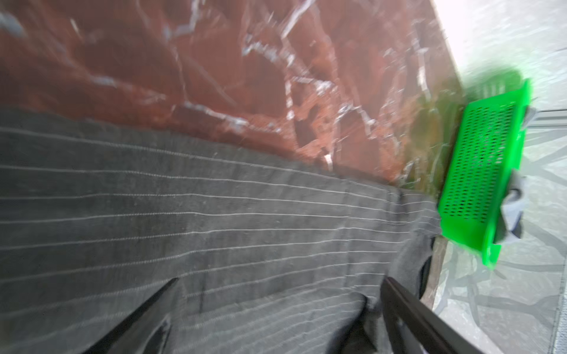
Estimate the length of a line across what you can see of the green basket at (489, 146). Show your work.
Real size ≈ 31.6 cm
Opposite edges: (465, 246), (499, 95)
Apparent size = √((499 − 465)² + (246 − 95)²) = 155 px
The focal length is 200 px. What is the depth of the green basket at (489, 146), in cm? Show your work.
Distance = focal length × real size ÷ apparent size = 200 × 31.6 ÷ 155 = 40.8 cm
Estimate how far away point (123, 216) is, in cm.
9.5
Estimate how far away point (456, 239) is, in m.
0.421
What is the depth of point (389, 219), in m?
0.252
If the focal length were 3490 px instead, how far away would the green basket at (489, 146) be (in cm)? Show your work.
Distance = focal length × real size ÷ apparent size = 3490 × 31.6 ÷ 155 = 711.5 cm
